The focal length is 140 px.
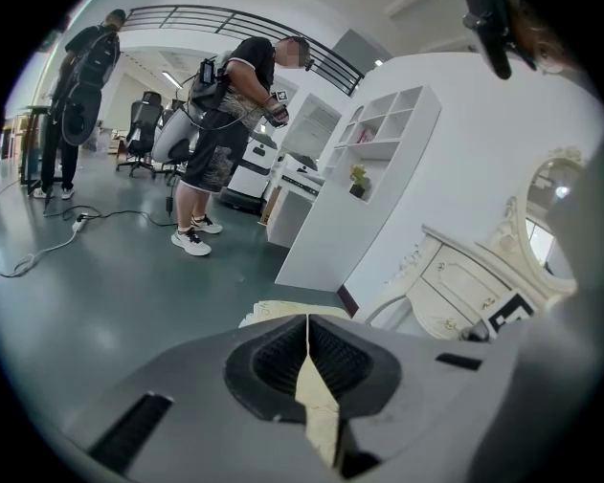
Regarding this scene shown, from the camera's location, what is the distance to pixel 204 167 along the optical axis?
663 millimetres

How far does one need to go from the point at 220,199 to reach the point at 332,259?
169.5 centimetres

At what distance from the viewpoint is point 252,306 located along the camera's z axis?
740 mm

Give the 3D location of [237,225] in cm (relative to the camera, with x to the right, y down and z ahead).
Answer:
(-70.9, -18.0, 151.9)

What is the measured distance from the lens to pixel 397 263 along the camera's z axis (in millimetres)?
845

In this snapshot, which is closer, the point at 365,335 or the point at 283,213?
the point at 365,335

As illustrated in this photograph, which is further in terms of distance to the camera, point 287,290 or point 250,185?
point 250,185

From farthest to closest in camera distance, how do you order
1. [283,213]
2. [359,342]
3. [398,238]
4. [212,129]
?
[283,213] → [398,238] → [212,129] → [359,342]

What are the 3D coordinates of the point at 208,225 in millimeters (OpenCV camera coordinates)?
(-808, -140, 1119)

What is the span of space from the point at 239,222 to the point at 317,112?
10.148ft

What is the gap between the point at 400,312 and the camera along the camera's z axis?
68.1cm

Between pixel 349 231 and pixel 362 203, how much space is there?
0.689ft

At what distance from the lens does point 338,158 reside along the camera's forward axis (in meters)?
1.486

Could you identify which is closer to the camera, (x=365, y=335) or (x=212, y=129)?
(x=365, y=335)

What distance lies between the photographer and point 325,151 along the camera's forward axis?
7.648ft

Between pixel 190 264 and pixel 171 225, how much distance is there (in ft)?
1.661

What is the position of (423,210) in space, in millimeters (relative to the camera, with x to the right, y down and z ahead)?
(786, -200, 758)

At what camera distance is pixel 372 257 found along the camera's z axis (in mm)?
1033

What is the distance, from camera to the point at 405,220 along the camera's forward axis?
2.840ft

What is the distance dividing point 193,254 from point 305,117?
4122 mm

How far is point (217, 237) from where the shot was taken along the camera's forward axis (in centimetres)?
114.3

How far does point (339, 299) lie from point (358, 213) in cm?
72.7

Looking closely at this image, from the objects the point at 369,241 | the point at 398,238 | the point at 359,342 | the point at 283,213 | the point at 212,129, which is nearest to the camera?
the point at 359,342
